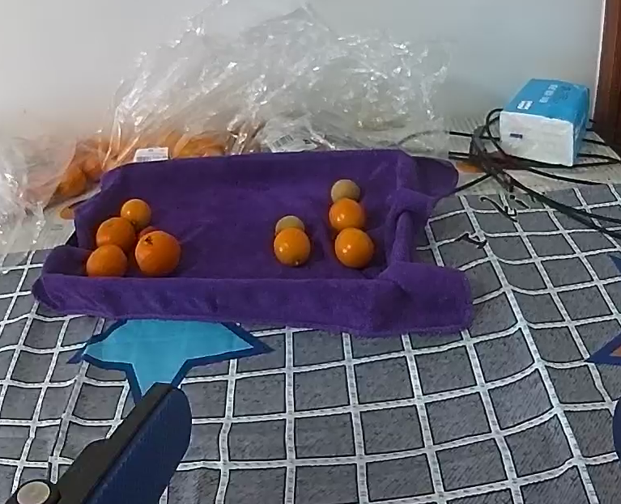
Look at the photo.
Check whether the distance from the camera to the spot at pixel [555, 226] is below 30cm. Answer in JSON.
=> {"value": false}
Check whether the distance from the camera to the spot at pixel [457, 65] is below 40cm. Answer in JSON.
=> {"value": false}
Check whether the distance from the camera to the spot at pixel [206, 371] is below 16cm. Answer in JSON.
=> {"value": false}
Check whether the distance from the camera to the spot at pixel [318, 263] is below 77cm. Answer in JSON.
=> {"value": true}
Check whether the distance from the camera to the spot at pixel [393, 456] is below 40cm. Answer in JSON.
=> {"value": true}
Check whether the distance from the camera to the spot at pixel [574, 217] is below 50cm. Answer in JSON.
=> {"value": true}
